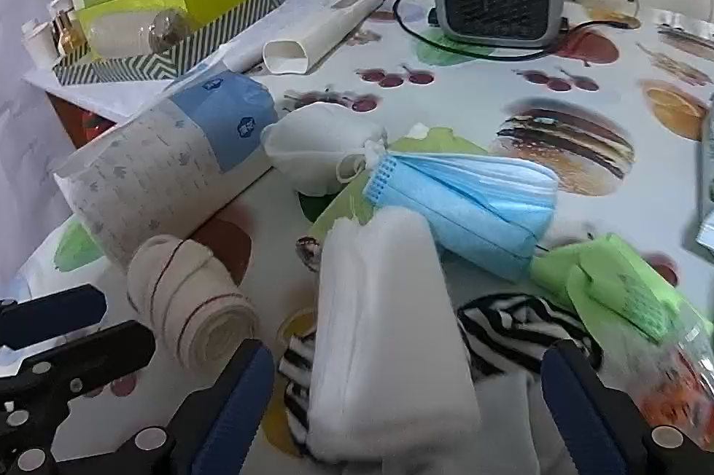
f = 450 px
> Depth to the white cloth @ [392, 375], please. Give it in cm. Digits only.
12.4
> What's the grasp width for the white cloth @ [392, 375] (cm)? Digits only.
4.5
